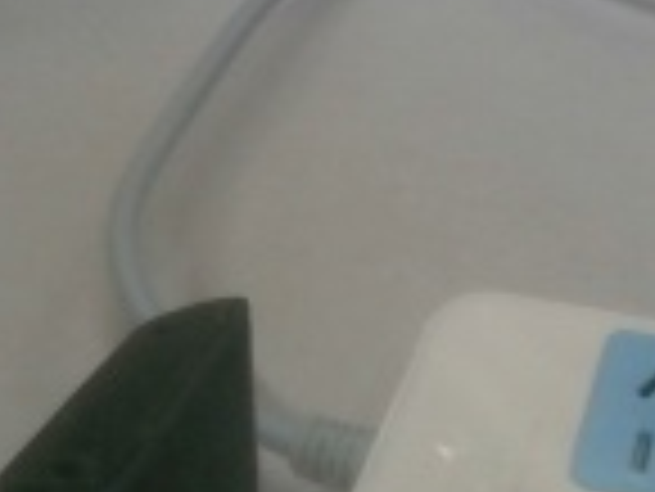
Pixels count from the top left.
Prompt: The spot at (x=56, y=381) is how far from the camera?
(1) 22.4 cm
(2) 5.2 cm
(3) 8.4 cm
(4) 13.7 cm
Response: (1) 22.4 cm

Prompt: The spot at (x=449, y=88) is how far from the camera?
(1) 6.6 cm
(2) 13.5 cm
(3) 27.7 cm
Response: (3) 27.7 cm

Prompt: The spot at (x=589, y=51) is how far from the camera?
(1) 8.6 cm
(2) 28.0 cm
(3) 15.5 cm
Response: (2) 28.0 cm

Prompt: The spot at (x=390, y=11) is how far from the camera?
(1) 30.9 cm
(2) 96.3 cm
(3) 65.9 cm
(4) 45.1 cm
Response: (1) 30.9 cm

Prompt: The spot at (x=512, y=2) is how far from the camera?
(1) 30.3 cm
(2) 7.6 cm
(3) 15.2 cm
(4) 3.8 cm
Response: (1) 30.3 cm

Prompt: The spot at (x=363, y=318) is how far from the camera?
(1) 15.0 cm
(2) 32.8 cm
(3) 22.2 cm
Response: (3) 22.2 cm

